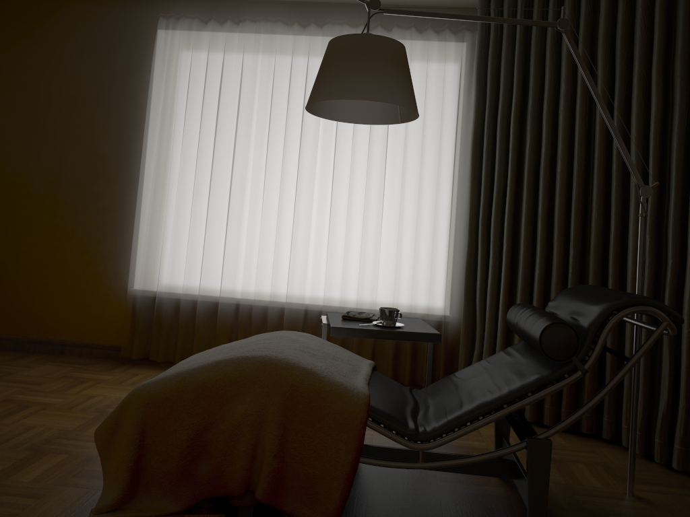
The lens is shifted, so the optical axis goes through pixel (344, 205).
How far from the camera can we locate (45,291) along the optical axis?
13.1 ft

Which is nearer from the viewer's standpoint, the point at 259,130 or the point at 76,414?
the point at 76,414

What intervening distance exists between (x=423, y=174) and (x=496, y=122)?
541 millimetres

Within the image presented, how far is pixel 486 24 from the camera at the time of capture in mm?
3642

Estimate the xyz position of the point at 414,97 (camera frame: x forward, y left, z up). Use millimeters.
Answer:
(2284, -265, 411)

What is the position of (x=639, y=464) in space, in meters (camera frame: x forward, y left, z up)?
(2.67, -1.32, -1.16)

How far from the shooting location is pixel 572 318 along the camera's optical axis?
6.66 ft

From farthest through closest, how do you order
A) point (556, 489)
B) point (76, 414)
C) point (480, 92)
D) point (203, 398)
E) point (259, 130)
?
point (259, 130) → point (480, 92) → point (76, 414) → point (556, 489) → point (203, 398)

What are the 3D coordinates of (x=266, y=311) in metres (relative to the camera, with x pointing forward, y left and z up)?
(3.80, 0.50, -0.68)

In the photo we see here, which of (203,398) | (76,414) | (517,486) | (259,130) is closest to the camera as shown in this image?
(203,398)

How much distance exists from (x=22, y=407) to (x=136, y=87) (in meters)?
2.15

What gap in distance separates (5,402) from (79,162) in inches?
67.3

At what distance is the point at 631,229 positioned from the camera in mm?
2903

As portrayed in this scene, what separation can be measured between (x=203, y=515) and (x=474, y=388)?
97cm

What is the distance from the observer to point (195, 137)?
12.8 ft

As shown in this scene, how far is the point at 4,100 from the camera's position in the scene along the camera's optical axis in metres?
4.12

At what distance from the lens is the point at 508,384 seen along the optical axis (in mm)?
1935

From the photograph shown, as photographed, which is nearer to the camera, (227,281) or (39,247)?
(227,281)

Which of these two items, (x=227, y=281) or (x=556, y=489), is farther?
(x=227, y=281)

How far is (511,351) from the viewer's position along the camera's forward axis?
2315mm

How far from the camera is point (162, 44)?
395cm

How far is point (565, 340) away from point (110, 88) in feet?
11.1

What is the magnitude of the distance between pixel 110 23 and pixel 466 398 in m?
3.46
